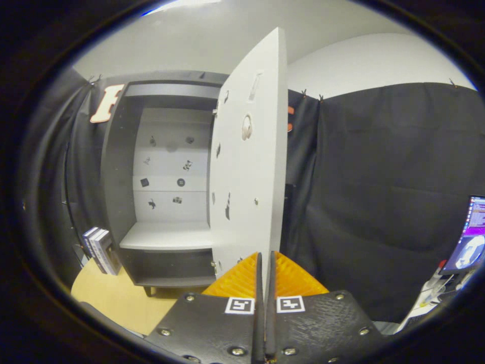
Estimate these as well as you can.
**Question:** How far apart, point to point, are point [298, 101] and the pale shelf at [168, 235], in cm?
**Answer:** 111.9 cm

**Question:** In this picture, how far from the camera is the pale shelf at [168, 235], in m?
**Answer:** 0.574 m

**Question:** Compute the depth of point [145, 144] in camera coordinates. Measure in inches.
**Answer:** 25.7 in

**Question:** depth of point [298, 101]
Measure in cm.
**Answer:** 92.8 cm

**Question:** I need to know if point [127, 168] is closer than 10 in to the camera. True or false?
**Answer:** False

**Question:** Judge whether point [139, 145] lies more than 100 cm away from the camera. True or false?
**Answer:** False

